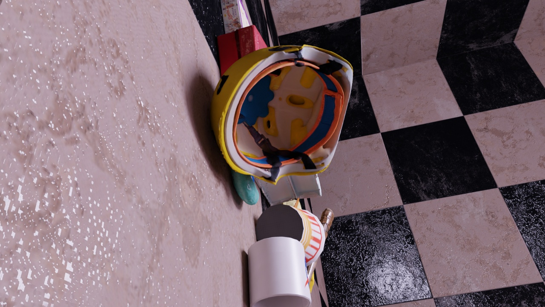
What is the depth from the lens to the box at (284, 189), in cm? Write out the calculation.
Opposite edges: (262, 192), (320, 186)
True size across the view: about 13.4 cm
Size in pixels = sqrt((320 - 262)^2 + (192 - 186)^2) = 58 px
Focal length: about 390 px
Distance from the camera = focal length * true size / size in pixels = 390 * 13.4 / 58 = 90.1 cm
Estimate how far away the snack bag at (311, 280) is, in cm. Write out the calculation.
Opposite edges: (284, 201), (312, 291)
True size across the view: about 25.8 cm
Size in pixels = sqrt((312 - 284)^2 + (291 - 201)^2) = 94 px
Distance from the camera = focal length * true size / size in pixels = 390 * 25.8 / 94 = 107.0 cm
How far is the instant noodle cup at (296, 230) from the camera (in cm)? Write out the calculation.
Opposite edges: (259, 216), (323, 248)
True size across the view: about 14.2 cm
Size in pixels = sqrt((323 - 259)^2 + (248 - 216)^2) = 72 px
Distance from the camera = focal length * true size / size in pixels = 390 * 14.2 / 72 = 76.9 cm
